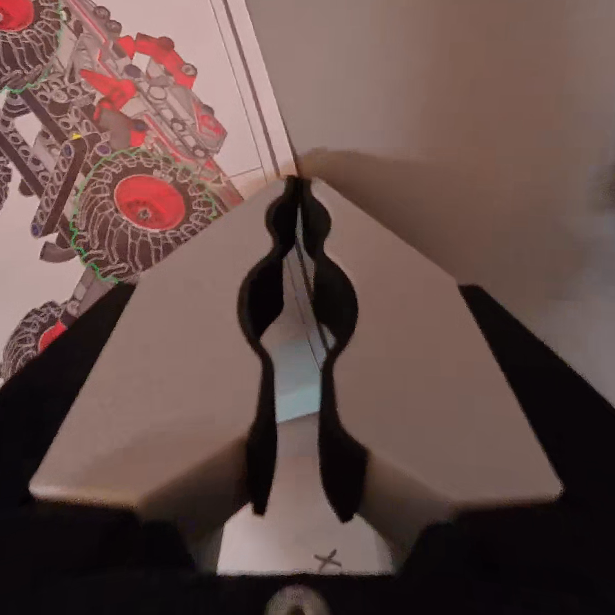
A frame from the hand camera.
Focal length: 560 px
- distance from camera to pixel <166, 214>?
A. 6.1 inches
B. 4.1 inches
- A. 6.1 inches
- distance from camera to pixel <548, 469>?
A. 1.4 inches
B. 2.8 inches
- B. 2.8 inches
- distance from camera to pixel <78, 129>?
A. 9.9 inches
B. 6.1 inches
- B. 6.1 inches
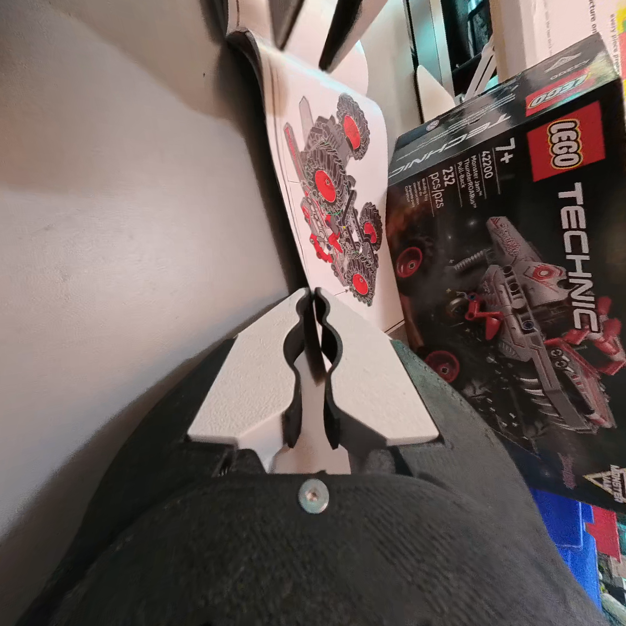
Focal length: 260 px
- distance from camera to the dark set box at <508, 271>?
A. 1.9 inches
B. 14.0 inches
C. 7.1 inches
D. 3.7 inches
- C. 7.1 inches
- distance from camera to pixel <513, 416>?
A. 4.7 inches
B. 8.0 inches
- B. 8.0 inches
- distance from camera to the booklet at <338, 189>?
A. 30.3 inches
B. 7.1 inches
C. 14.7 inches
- B. 7.1 inches
